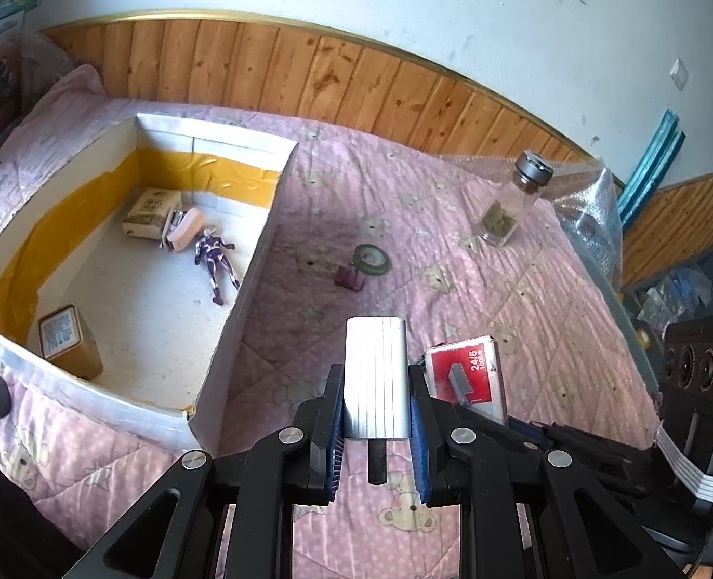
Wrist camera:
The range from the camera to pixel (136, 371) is 9.1in.
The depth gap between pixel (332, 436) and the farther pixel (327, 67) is 19.3in.
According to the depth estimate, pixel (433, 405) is 3.7in from the camera.
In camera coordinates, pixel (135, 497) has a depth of 6.4in.
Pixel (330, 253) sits 16.0in from the camera.
